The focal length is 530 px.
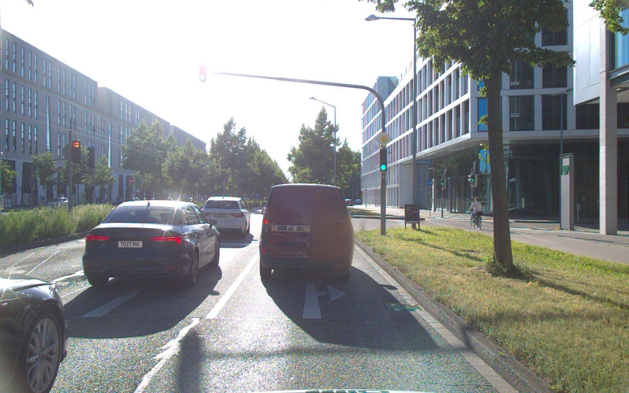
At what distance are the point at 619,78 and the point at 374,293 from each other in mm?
21774

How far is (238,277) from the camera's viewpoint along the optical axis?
398 inches

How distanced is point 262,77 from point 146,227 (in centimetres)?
1270

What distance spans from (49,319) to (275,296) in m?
4.59

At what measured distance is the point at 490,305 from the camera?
6928mm

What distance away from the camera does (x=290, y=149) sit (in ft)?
217

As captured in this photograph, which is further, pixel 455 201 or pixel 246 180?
pixel 246 180

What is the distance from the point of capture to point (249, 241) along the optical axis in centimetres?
1754

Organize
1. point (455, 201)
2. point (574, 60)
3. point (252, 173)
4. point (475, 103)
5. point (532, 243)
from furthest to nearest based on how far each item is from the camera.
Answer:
point (252, 173)
point (455, 201)
point (475, 103)
point (532, 243)
point (574, 60)

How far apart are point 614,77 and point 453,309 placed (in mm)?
22856

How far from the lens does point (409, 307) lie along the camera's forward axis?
25.9 ft

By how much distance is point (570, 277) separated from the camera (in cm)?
1026

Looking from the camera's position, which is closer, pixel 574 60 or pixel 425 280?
pixel 425 280

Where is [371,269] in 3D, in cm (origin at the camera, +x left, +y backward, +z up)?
(-115, -1166, -160)

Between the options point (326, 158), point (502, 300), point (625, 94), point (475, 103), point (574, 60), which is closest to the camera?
point (502, 300)

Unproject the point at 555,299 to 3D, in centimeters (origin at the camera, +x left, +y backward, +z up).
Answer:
(-343, -768, -147)

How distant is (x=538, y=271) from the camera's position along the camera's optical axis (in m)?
11.0

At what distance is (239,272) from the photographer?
1079 centimetres

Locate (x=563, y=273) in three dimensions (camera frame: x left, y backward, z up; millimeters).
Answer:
(-4926, -10674, -1537)

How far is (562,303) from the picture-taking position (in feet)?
24.2

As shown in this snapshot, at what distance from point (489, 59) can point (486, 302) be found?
476cm

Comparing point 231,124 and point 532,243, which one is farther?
point 231,124

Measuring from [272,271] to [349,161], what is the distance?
5379 centimetres
